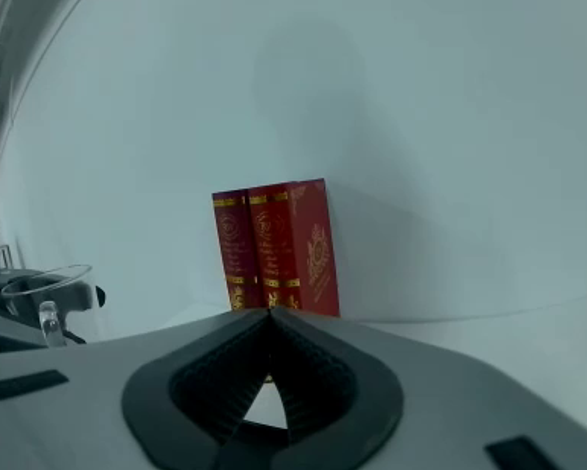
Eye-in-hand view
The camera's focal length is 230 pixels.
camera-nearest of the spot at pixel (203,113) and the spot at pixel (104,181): The spot at pixel (203,113).
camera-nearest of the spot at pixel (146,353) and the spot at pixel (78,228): The spot at pixel (146,353).
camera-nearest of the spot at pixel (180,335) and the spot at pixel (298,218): The spot at pixel (180,335).
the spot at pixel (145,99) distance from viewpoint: 46.5 centimeters.
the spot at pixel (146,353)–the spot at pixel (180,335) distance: 1.7 centimeters.
